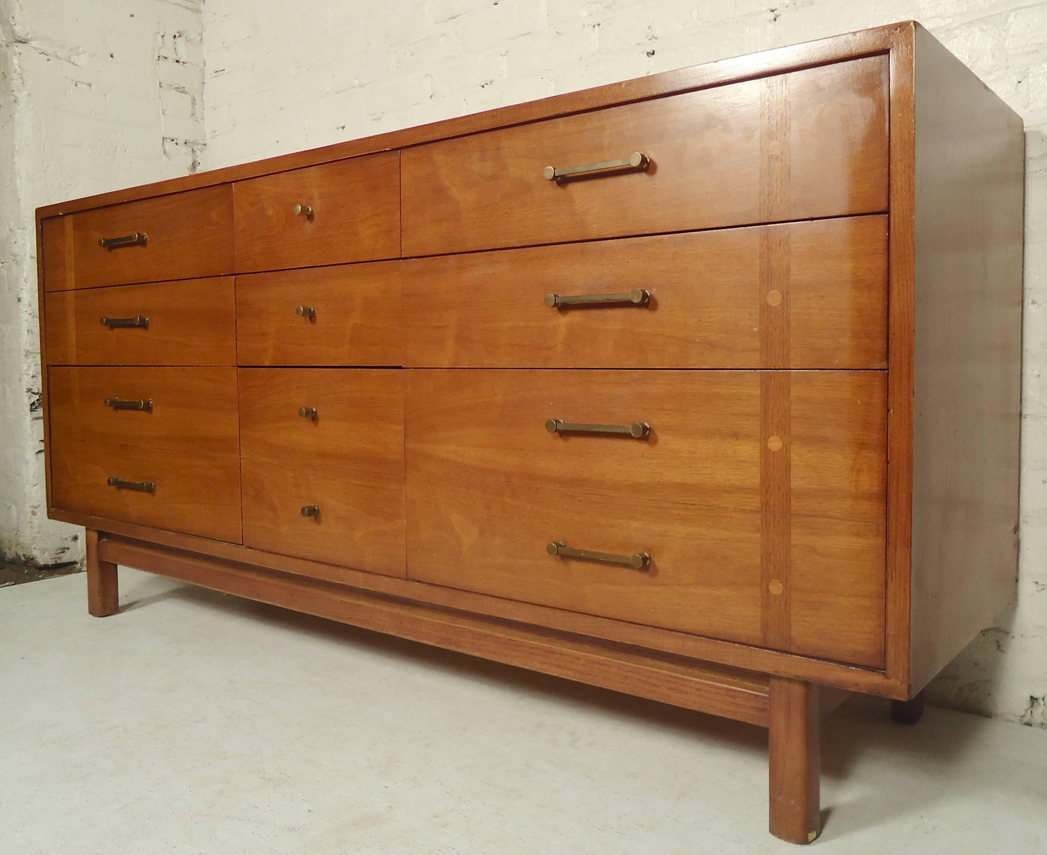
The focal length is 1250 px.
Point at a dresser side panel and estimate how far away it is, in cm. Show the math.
Location: (962, 357)
Edges: (915, 692), (962, 64)
Size in pixels = √((962 - 915)² + (692 - 64)²) = 630 px
Real size ≈ 68.3 cm
Depth = focal length × real size / size in pixels = 1250 × 68.3 / 630 = 135.5 cm
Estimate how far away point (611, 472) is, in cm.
138.4
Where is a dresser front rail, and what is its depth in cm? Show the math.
Location: (522, 649)
Edges: (87, 534), (815, 738)
Size in pixels = √((815 - 87)² + (738 - 534)²) = 756 px
Real size ≈ 88.6 cm
Depth = focal length × real size / size in pixels = 1250 × 88.6 / 756 = 146.5 cm
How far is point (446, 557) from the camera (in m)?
1.540
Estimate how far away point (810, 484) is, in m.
1.256
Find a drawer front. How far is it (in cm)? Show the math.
Location: (682, 174)
Edges: (405, 207), (887, 128)
Size in pixels = √((887 - 405)² + (207 - 128)²) = 488 px
Real size ≈ 51.6 cm
Depth = focal length × real size / size in pixels = 1250 × 51.6 / 488 = 132.2 cm
